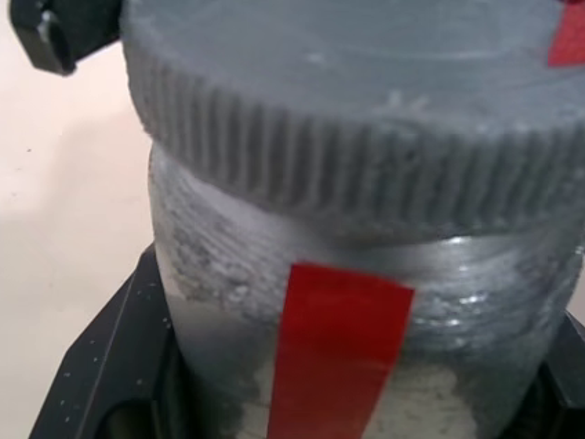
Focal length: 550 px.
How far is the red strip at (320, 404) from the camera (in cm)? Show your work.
Real size: about 1.0 cm
Opposite edges: (273, 395), (370, 415)
Size in pixels = sqrt((370 - 273)^2 + (415 - 395)^2) = 99 px
Distance from the camera = focal length * real size / size in pixels = 550 * 1.0 / 99 = 5.6 cm
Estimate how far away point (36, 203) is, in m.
0.287
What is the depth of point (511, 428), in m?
0.064
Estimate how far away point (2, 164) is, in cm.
31.3
